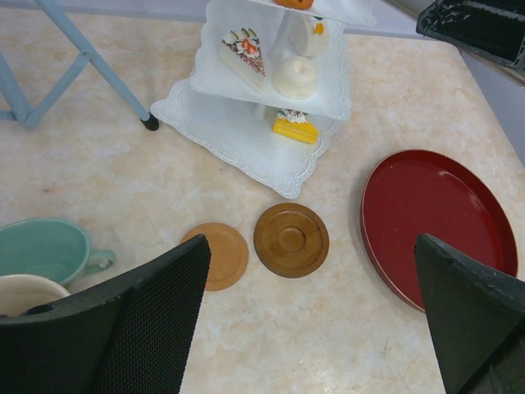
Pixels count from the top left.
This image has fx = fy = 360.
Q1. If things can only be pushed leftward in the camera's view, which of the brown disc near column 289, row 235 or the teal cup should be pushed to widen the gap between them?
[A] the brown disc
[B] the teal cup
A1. [B] the teal cup

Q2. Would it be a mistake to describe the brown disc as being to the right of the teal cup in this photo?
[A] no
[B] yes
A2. [A] no

